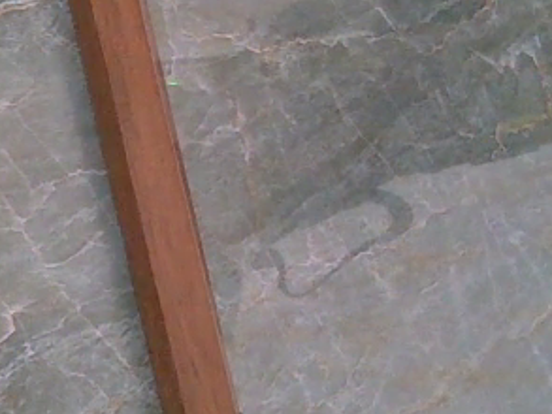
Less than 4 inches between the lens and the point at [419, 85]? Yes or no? no
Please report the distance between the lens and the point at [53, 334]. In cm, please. 18.7 centimeters
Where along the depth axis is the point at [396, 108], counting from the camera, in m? 0.257 meters
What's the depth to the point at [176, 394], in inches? 7.5 inches
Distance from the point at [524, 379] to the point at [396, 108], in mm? 109 millimeters
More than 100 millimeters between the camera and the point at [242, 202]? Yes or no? yes
